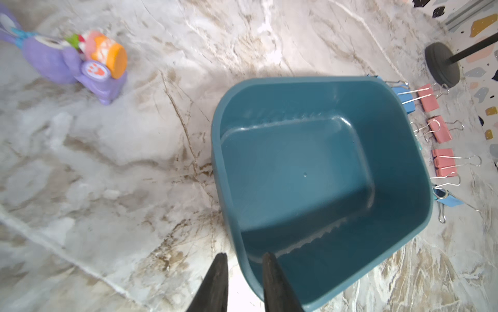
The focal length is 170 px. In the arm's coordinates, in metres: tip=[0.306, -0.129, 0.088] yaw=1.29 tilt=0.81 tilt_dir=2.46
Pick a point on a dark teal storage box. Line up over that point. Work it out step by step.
Dark teal storage box: at (322, 178)
Spot straight below the gripper: (237, 254)
Offset right in the picture ≈ 0.135 m
Offset up in the picture ≈ 0.062 m
Picture right, in the arm's axes = (cos(yaw), sin(yaw)) = (cos(1.29), sin(1.29)) = (0.277, 0.961)
Picture up, in the arm's axes = (-sin(yaw), cos(yaw)) = (-0.961, 0.277)
Move = offset right × picture right + offset up × picture up = 0.135 × (0.277, 0.961) + 0.062 × (-0.961, 0.277) = (-0.022, 0.147) m
New position = tip + move = (0.306, -0.129) + (-0.022, 0.147) = (0.284, 0.018) m
Length of the move = √((-0.022)² + 0.147²) = 0.149 m
Lined up before the move (within 0.02 m)? 0.149 ≥ 0.02, so no
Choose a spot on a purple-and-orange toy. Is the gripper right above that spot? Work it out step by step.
Purple-and-orange toy: at (87, 59)
Spot straight below the gripper: (237, 254)
Offset right in the picture ≈ -0.105 m
Offset up in the picture ≈ 0.123 m
Picture right, in the arm's axes = (cos(yaw), sin(yaw)) = (cos(1.29), sin(1.29)) = (0.277, 0.961)
Picture up, in the arm's axes = (-sin(yaw), cos(yaw)) = (-0.961, 0.277)
Move = offset right × picture right + offset up × picture up = -0.105 × (0.277, 0.961) + 0.123 × (-0.961, 0.277) = (-0.147, -0.067) m
New position = tip + move = (0.306, -0.129) + (-0.147, -0.067) = (0.159, -0.196) m
Length of the move = √((-0.147)² + (-0.067)²) = 0.162 m
Lined up (within 0.02 m)? 0.162 ≥ 0.02, so no
